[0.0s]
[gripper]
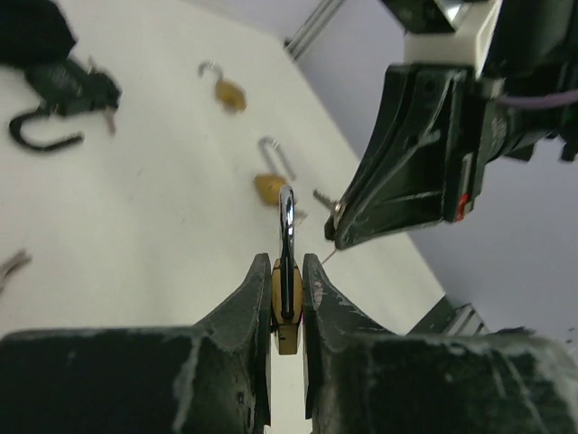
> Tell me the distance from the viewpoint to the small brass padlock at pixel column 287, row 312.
around 10.7 centimetres
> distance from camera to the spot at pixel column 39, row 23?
around 34.6 centimetres
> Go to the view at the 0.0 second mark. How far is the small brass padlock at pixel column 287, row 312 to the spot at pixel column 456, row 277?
around 72.6 centimetres
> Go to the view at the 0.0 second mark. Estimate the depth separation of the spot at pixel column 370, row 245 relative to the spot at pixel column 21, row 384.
around 56.7 centimetres
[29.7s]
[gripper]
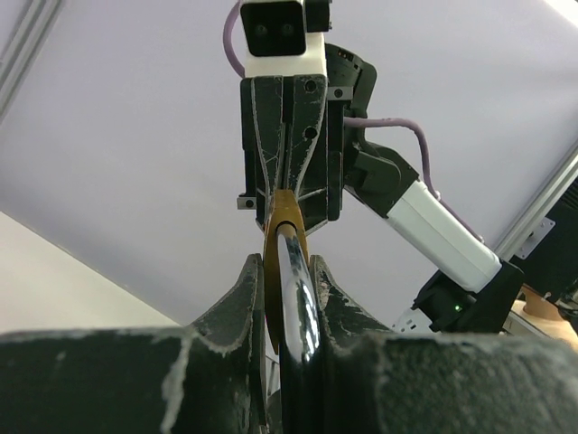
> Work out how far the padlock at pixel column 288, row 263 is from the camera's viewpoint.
around 9.7 centimetres
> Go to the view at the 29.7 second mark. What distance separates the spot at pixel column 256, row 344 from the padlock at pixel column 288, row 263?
around 3.2 centimetres
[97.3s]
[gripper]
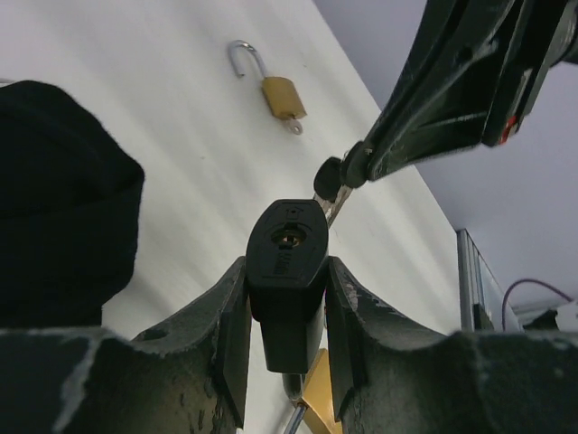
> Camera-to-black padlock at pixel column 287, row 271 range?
around 11.3 centimetres
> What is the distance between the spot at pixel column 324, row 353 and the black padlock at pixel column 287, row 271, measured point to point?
around 7.1 centimetres
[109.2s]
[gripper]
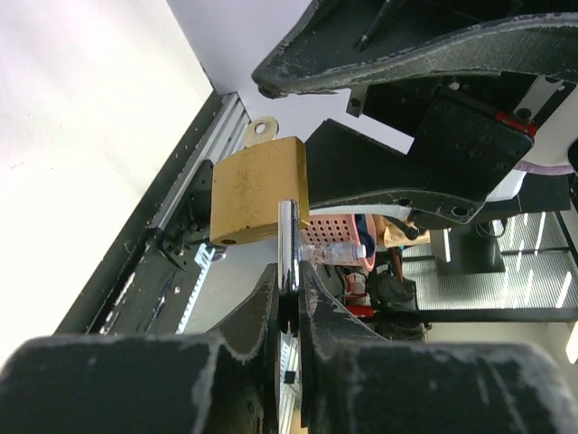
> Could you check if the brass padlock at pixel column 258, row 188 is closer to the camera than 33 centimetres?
yes
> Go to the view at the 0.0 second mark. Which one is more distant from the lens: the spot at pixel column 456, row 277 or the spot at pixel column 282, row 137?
the spot at pixel column 456, row 277
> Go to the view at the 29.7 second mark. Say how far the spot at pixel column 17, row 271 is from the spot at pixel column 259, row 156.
around 56.5 centimetres
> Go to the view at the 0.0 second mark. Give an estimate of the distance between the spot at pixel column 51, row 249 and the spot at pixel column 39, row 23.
around 23.7 centimetres
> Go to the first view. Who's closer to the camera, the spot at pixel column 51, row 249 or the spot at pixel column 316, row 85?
the spot at pixel column 51, row 249
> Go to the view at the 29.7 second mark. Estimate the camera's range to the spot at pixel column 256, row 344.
around 6.8 centimetres
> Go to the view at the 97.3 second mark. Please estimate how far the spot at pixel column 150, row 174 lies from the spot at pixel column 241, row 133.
around 10.5 centimetres
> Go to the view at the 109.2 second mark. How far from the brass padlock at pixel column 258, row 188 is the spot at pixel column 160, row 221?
around 40.3 centimetres
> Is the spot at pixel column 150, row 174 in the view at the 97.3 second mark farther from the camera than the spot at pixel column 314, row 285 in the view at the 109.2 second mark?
yes
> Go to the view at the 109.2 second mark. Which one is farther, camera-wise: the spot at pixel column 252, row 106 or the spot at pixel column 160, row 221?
the spot at pixel column 252, row 106
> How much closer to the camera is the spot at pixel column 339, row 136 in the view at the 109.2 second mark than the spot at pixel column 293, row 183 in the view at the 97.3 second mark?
13.4 centimetres
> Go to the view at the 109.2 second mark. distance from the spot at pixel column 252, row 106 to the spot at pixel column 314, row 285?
around 72.7 centimetres
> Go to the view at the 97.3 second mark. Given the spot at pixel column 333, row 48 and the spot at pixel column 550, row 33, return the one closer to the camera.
the spot at pixel column 550, row 33
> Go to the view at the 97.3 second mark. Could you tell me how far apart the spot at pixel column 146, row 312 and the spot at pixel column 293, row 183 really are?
around 18.9 centimetres
